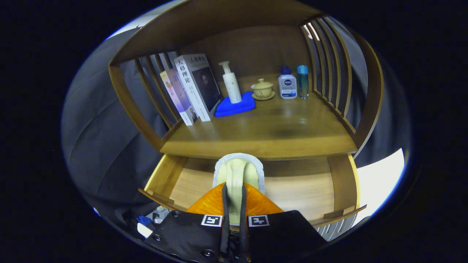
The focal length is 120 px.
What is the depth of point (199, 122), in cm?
41.2
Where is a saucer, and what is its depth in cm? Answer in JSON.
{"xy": [264, 98], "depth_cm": 40.1}
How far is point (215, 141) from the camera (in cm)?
30.5
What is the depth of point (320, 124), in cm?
25.2
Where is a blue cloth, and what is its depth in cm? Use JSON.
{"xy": [236, 106], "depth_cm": 38.6}
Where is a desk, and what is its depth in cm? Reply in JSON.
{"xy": [278, 131], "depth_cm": 27.6}
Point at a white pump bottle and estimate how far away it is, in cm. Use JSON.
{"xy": [231, 83], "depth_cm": 37.3}
